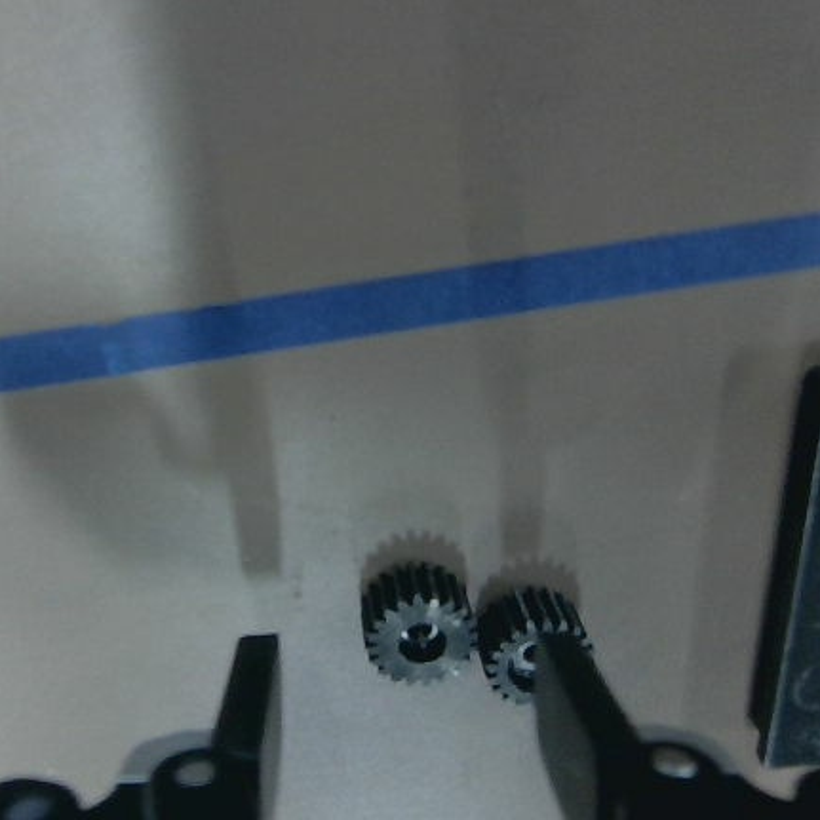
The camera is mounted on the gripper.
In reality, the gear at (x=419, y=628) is 2 cm wide.
